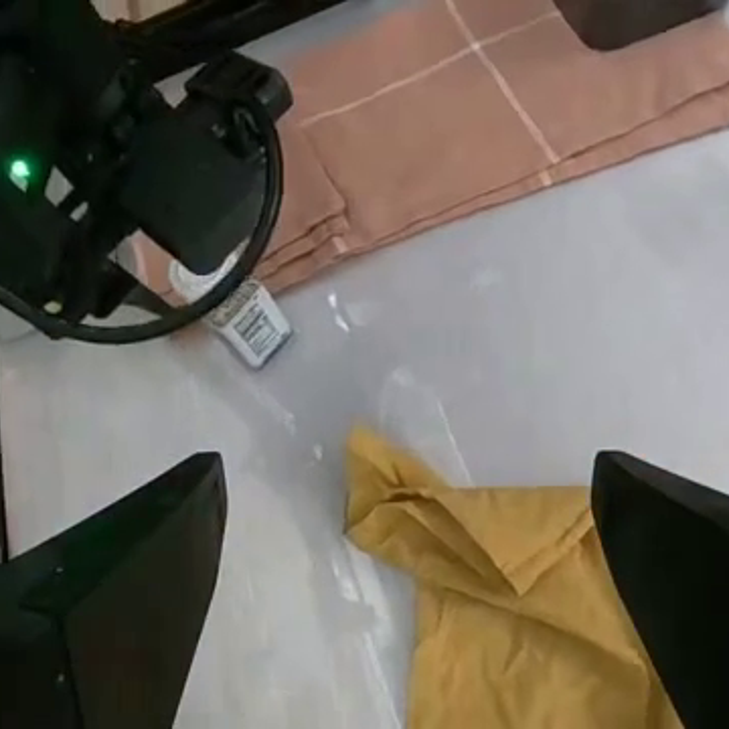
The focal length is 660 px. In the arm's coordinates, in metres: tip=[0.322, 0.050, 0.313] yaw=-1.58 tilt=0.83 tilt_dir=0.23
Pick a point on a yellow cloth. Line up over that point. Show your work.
Yellow cloth: at (529, 649)
Spot straight below the gripper: (504, 623)
Offset right in the image ≈ 0.013 m
Offset up in the image ≈ -0.014 m
Image right, in the arm's axes = (cos(yaw), sin(yaw)) = (cos(-1.58), sin(-1.58)) = (-0.009, -1.000)
Image up, in the arm's axes = (-sin(yaw), cos(yaw)) = (1.000, -0.009)
Move = offset right × image right + offset up × image up = 0.013 × (-0.009, -1.000) + (-0.014) × (1.000, -0.009) = (-0.014, -0.013) m
Goal = tip + move = (0.322, 0.050) + (-0.014, -0.013) = (0.308, 0.037) m
Distance to move = √((-0.014)² + (-0.013)²) = 0.019 m
Lined up to begin with (within 0.02 m)? 0.019 < 0.02, so yes
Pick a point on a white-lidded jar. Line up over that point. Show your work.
White-lidded jar: at (250, 322)
Spot straight below the gripper: (504, 623)
Offset right in the image ≈ -0.157 m
Offset up in the image ≈ 0.199 m
Image right, in the arm's axes = (cos(yaw), sin(yaw)) = (cos(-1.58), sin(-1.58)) = (-0.009, -1.000)
Image up, in the arm's axes = (-sin(yaw), cos(yaw)) = (1.000, -0.009)
Move = offset right × image right + offset up × image up = -0.157 × (-0.009, -1.000) + 0.199 × (1.000, -0.009) = (0.200, 0.155) m
Goal = tip + move = (0.322, 0.050) + (0.200, 0.155) = (0.522, 0.205) m
Distance to move = √(0.200² + 0.155²) = 0.253 m
Lined up to begin with (within 0.02 m)? 0.253 ≥ 0.02, so no
